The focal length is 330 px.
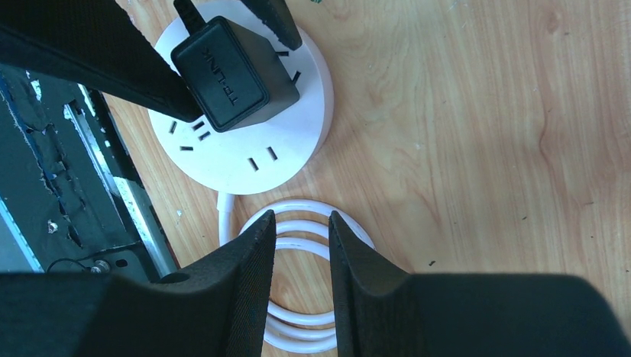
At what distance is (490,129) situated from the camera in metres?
0.18

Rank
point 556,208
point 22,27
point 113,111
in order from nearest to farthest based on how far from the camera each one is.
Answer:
point 22,27 → point 556,208 → point 113,111

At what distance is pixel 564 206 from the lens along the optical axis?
181 mm

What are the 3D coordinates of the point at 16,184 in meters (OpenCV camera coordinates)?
(-0.232, 0.005, 0.252)

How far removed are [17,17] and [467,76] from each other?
0.583 feet

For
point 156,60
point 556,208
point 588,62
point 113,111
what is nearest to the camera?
point 156,60

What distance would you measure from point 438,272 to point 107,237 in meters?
0.25

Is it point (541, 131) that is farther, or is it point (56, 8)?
point (541, 131)

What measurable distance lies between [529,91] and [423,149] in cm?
5.9

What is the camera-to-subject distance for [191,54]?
114mm

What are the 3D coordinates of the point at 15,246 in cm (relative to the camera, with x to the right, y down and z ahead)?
(-25.3, 5.7, 27.5)

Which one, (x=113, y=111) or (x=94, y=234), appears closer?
(x=113, y=111)

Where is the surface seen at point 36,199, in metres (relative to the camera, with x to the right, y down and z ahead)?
(-0.216, 0.016, 0.252)

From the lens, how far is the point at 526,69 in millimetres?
165

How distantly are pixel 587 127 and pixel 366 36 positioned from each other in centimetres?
12.3

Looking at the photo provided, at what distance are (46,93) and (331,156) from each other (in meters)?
0.20

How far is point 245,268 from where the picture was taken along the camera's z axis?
0.08 meters

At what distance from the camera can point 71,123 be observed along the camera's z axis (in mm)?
230

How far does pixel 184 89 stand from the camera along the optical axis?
4.94 inches

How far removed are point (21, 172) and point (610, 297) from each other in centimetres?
40.6

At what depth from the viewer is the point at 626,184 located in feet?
0.56

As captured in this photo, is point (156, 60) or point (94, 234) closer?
point (156, 60)

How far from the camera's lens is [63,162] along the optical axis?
0.24 metres
